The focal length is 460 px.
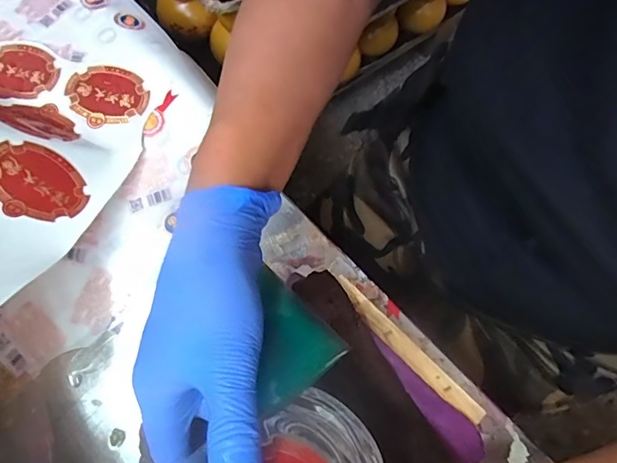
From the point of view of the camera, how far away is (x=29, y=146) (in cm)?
32.5

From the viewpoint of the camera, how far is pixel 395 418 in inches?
10.95

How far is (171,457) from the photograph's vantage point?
22.1cm

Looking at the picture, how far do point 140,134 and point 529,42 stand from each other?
283 millimetres

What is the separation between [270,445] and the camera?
0.202 meters

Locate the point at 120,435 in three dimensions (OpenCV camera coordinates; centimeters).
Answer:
(-13.2, 14.3, 31.6)

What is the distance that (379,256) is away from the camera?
1.568 feet

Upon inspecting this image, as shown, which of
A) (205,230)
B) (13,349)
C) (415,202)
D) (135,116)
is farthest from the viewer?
(415,202)

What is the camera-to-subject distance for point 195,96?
387 mm

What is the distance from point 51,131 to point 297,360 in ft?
0.935

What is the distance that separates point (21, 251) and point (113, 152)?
110mm

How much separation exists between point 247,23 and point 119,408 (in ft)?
0.893

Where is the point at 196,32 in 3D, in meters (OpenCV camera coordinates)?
(-0.178, -0.314, 0.720)

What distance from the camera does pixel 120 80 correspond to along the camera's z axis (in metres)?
0.386

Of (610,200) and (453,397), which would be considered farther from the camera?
(453,397)

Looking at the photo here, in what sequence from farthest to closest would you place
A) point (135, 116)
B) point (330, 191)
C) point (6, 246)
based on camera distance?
point (330, 191)
point (135, 116)
point (6, 246)

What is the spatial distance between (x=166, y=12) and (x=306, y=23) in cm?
54.3

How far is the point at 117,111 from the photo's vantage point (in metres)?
0.379

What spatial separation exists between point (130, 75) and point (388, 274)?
306 millimetres

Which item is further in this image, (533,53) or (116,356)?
(116,356)

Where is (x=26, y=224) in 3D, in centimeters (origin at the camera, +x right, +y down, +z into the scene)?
(-19.6, -0.5, 30.8)

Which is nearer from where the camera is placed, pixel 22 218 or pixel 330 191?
pixel 22 218

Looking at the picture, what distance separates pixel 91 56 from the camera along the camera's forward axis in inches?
15.39
